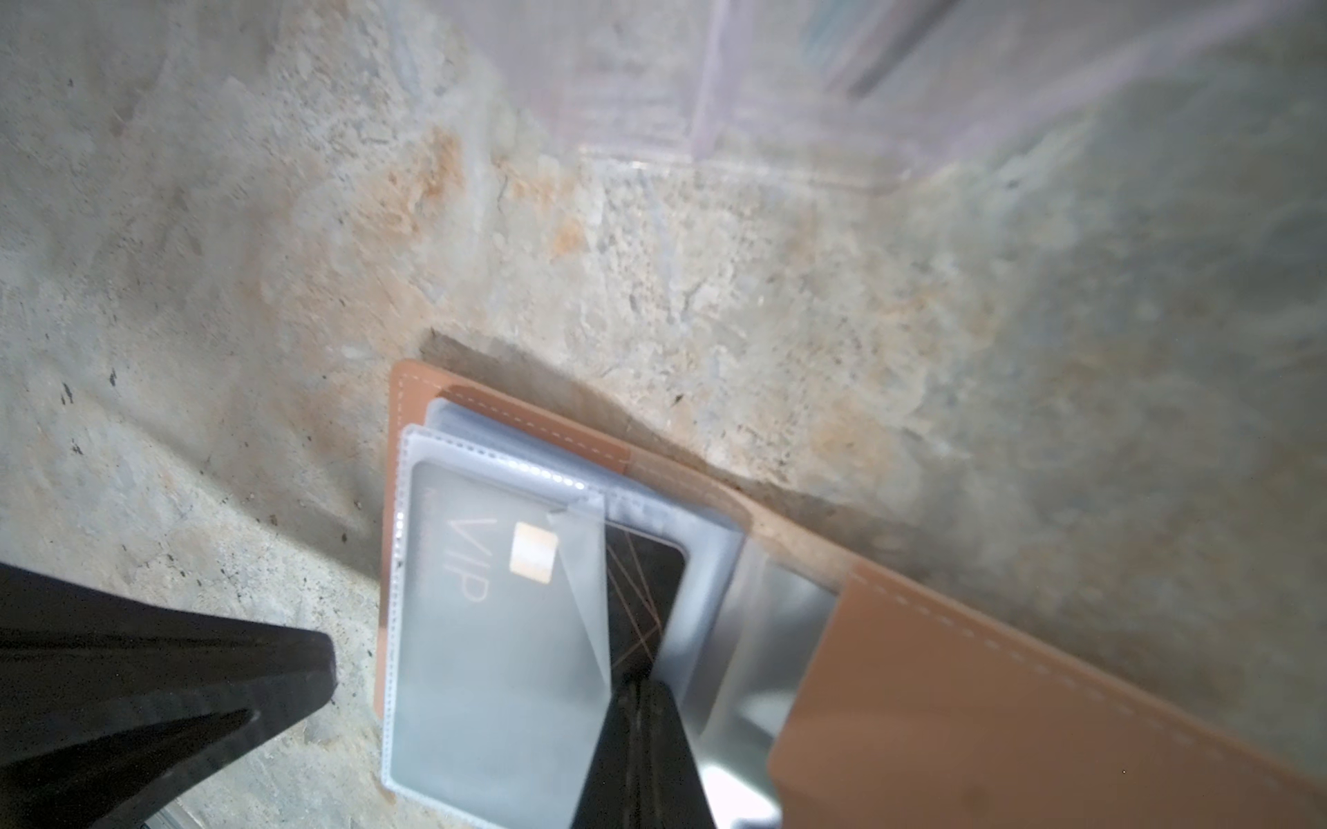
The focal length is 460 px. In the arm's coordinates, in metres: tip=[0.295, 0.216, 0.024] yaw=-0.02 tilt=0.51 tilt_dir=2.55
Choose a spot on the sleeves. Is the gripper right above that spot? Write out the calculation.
Sleeves: at (484, 664)
Where the gripper would land: (655, 679)
Gap right in the image: about -0.045 m
Gap up in the image: about -0.006 m (measured parallel to the ground, though from here the point appears above the landing spot)
Image right, in the arm's axes = (cos(yaw), sin(yaw)) = (cos(-0.02), sin(-0.02)) = (1.000, -0.020)
Image up, in the arm's axes = (-sin(yaw), cos(yaw)) = (0.020, 1.000)
Move = gap right * image right + gap up * image up = -0.045 * (1.000, -0.020) + (-0.006) * (0.020, 1.000) = (-0.045, -0.005) m
Target = tip + move = (0.295, 0.216) + (-0.045, -0.005) = (0.250, 0.211) m
Distance to move = sqrt((-0.045)^2 + (-0.005)^2) = 0.045 m
Lined up (within 0.02 m)? 0.045 >= 0.02, so no
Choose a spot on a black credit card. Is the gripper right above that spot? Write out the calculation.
Black credit card: at (640, 574)
Where the gripper would land: (655, 679)
Gap right in the image: about -0.002 m
Gap up in the image: about 0.025 m
Image right, in the arm's axes = (cos(yaw), sin(yaw)) = (cos(-0.02), sin(-0.02)) = (1.000, -0.020)
Image up, in the arm's axes = (-sin(yaw), cos(yaw)) = (0.020, 1.000)
Move = gap right * image right + gap up * image up = -0.002 * (1.000, -0.020) + 0.025 * (0.020, 1.000) = (-0.002, 0.025) m
Target = tip + move = (0.295, 0.216) + (-0.002, 0.025) = (0.293, 0.241) m
Distance to move = sqrt((-0.002)^2 + 0.025^2) = 0.025 m
Lined up (within 0.02 m)? 0.025 >= 0.02, so no
